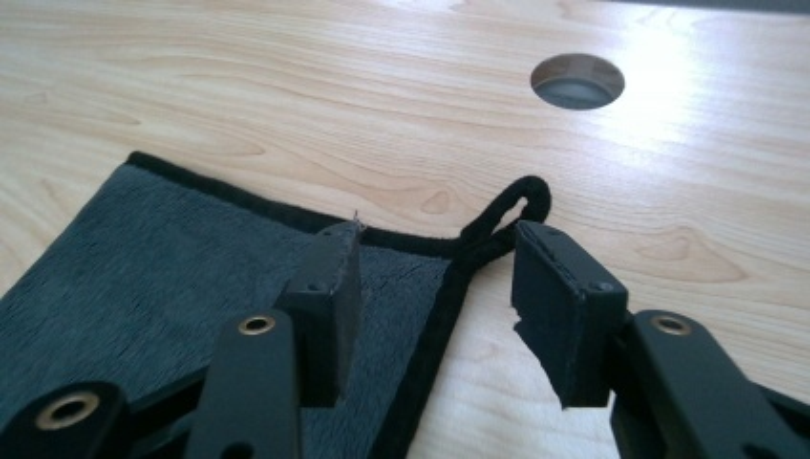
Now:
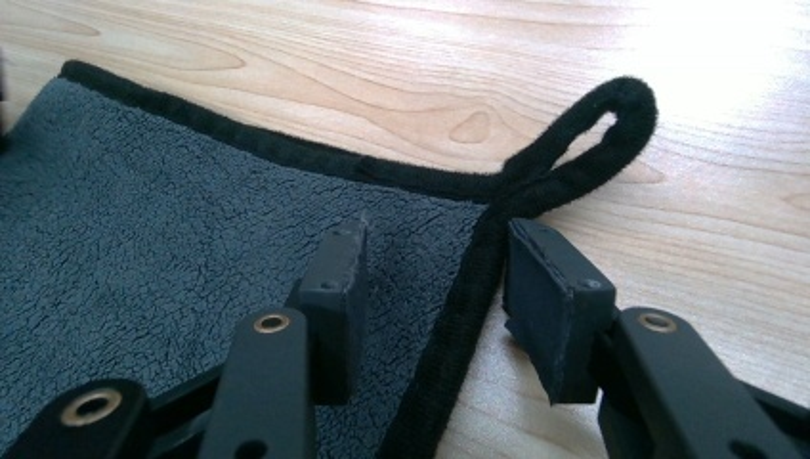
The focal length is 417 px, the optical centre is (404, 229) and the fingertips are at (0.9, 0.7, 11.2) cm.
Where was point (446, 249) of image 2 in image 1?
[426, 290]
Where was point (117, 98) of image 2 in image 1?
[178, 182]
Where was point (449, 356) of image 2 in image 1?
[427, 361]
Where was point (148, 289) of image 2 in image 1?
[207, 324]
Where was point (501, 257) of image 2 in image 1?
[459, 293]
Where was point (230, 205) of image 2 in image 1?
[267, 262]
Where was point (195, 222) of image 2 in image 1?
[240, 275]
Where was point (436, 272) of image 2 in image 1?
[419, 305]
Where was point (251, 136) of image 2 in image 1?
[280, 211]
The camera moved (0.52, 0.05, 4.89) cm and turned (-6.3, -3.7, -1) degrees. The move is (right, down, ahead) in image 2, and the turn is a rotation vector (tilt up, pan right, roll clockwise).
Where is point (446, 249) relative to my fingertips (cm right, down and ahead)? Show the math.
In image 1: (426, 290)
Lens distortion: small
With the camera's turn undone = (426, 290) rotated by (6.3, 3.7, 1) degrees = (452, 245)
Shift in x = 452 - 446 = 6 px, too small to triangulate
Depth ≈ 9.7 cm
Right of the camera = (x - centre x) × depth / focal length = (446 - 404) × 9.7 / 417 = 1.0 cm
Down from the camera = (y - centre y) × depth / focal length = (249 - 229) × 9.7 / 417 = 0.5 cm
From the fingertips = (right, down, depth) - fingertips = (1.0, 0.5, 9.7) - (0.9, 0.7, 11.2) = (0.1, -0.2, -1.5) cm
Between the fingers? yes
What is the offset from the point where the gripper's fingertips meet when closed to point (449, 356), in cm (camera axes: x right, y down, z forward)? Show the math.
In image 1: (427, 361)
Lens distortion: small
With the camera's turn undone = (427, 361) rotated by (6.3, 3.7, 1) degrees = (451, 313)
Shift in y = 313 - 356 = -43 px
Pixels from centre = 313 - 229 = 84 px
Depth = (focal length × move down - pixels from centre × move ahead) / shift = (417 × 0.05 - 84 × 4.89) / (-43) = (20.85 - 410.76) / (-43) = -389.91 / (-43) = 9.1 cm
Right of the camera = (x - centre x) × depth / focal length = (449 - 404) × 9.1 / 417 = 1.0 cm
Down from the camera = (y - centre y) × depth / focal length = (356 - 229) × 9.1 / 417 = 2.8 cm
From the fingertips = (right, down, depth) - fingertips = (1.0, 2.8, 9.1) - (0.9, 0.7, 11.2) = (0.1, 2.1, -2.1) cm
Between the fingers? maybe
